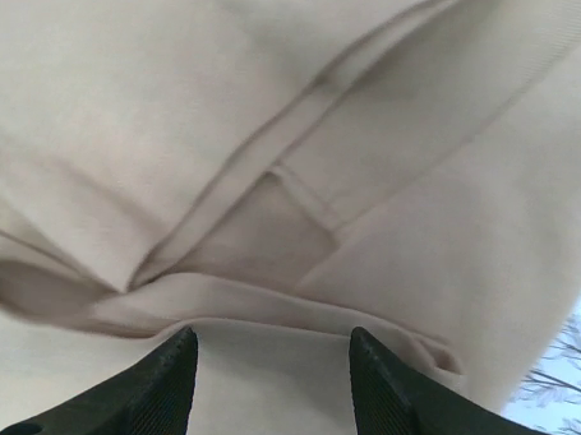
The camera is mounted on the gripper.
Question: Tell me the distance from the viewpoint to the cloth @ [124, 89]. Roughly is fine. Reply in plain English.
Answer: Its depth is about 6 in.

Question: Looking at the gripper, is the cloth @ [124, 89] off to its left or its right? Reply in plain English.
Answer: Pretty sure it's left.

